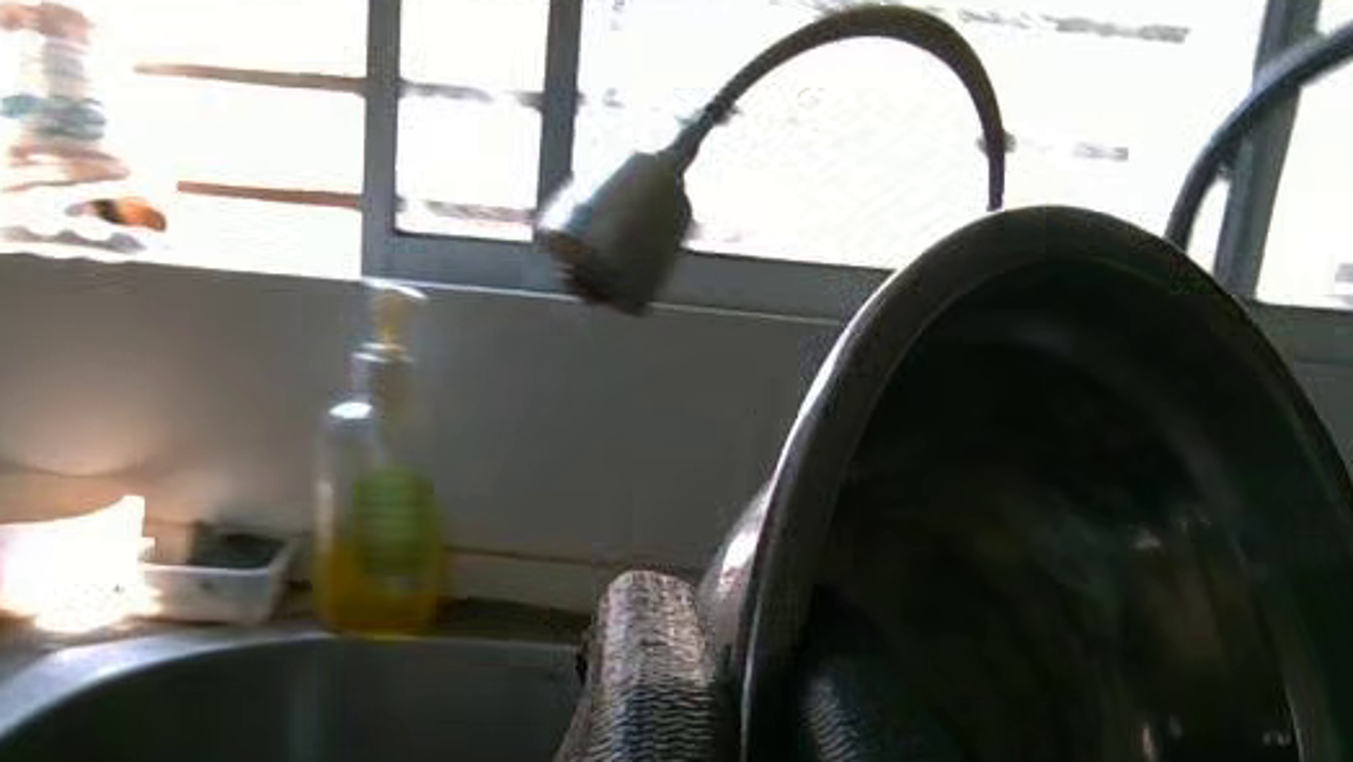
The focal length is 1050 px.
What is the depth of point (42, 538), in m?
0.535
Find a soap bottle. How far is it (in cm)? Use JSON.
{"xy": [378, 574], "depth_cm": 56.2}
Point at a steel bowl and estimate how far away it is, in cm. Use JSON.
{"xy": [1054, 463], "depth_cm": 16.7}
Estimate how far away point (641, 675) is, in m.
0.075
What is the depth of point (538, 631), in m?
0.597
